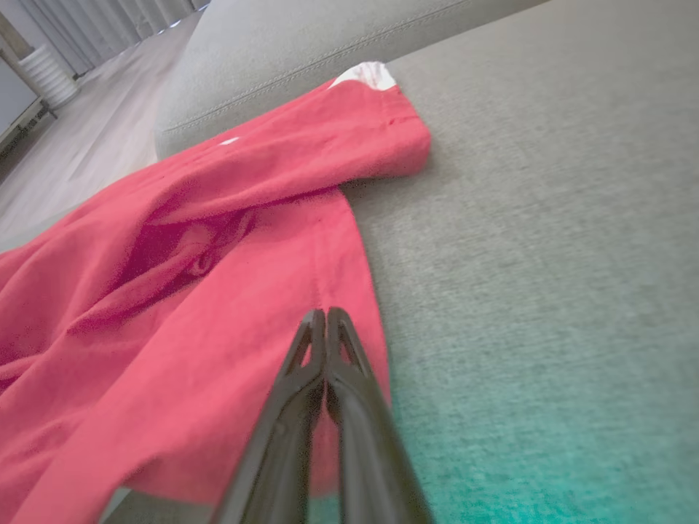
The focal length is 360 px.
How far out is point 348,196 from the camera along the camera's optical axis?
16.6 centimetres

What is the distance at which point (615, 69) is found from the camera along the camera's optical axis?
173mm

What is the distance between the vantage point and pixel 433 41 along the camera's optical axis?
0.422m

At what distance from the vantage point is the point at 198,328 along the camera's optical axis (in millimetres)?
111

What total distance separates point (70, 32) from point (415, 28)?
3.925m

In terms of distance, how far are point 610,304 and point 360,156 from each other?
0.099m

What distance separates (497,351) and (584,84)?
13.9 centimetres

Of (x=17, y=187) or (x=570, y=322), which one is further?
(x=17, y=187)

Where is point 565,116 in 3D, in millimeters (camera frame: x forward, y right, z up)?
(161, 90, 61)

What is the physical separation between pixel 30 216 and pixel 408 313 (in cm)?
188.3

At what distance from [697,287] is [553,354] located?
43mm

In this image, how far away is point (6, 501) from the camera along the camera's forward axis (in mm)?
98

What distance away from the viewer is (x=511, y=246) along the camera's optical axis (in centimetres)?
12.5

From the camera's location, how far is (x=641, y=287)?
0.105 m

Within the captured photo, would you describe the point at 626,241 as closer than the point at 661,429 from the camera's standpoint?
No

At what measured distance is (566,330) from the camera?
10.3 cm

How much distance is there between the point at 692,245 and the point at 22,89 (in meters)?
3.271

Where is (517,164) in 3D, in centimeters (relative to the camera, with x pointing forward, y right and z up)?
(14.9, 6.6, 3.8)

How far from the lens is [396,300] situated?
124mm

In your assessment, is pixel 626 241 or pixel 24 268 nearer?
pixel 626 241

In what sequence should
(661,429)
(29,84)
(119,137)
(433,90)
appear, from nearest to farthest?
(661,429) → (433,90) → (119,137) → (29,84)

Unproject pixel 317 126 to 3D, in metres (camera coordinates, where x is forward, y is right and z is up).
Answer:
(0.188, -0.017, 0.069)

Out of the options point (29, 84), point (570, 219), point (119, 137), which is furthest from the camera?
point (29, 84)
